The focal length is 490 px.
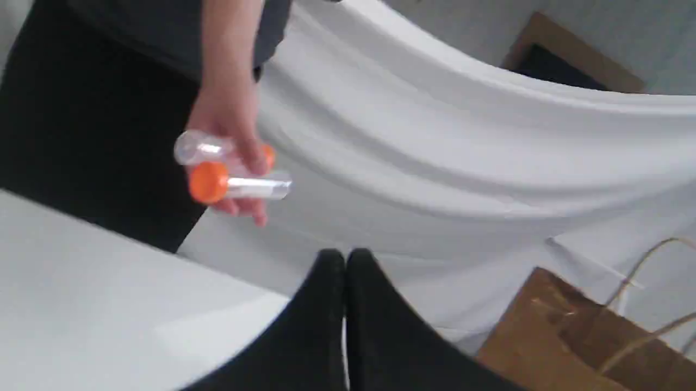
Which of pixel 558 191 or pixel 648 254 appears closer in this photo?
pixel 558 191

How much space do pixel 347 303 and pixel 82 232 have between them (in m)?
0.638

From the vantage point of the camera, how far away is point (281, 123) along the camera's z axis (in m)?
1.040

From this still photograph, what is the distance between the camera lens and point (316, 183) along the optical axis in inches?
45.49

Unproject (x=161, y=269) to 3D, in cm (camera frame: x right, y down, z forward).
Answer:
(-23.8, 13.5, 64.7)

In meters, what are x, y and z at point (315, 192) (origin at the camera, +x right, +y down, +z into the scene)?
(-0.064, 0.062, 1.170)

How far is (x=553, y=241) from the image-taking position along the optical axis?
151.1 centimetres

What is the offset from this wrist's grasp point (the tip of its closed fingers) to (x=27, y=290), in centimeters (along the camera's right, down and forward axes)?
(-31.8, 9.5, 37.4)

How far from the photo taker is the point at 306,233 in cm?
125.4

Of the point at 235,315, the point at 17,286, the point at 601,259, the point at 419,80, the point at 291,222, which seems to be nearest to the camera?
the point at 17,286

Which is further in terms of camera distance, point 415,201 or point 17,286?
point 415,201

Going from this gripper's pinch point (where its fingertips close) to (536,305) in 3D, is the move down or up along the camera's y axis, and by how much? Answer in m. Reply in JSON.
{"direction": "down", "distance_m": 0.095}

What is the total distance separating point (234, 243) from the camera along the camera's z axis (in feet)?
3.918

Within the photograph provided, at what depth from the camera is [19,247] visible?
0.549 meters

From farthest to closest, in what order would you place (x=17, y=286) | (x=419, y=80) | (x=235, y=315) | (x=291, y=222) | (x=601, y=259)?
(x=601, y=259) > (x=291, y=222) > (x=419, y=80) > (x=235, y=315) > (x=17, y=286)

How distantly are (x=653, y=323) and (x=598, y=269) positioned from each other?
0.322m

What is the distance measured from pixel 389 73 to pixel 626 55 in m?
1.197

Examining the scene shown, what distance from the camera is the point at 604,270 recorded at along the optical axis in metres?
1.582

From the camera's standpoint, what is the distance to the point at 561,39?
1729 millimetres

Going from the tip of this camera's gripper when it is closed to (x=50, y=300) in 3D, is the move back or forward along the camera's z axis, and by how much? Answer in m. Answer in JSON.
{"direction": "forward", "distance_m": 0.379}

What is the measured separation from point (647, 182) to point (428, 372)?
1498 millimetres

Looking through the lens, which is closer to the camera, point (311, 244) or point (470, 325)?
point (311, 244)

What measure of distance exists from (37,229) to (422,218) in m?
0.903

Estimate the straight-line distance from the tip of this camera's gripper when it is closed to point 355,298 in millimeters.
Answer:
24

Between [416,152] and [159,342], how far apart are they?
0.747 meters

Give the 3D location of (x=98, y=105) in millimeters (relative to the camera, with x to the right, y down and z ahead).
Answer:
(-360, -90, 727)

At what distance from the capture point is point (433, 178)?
1205mm
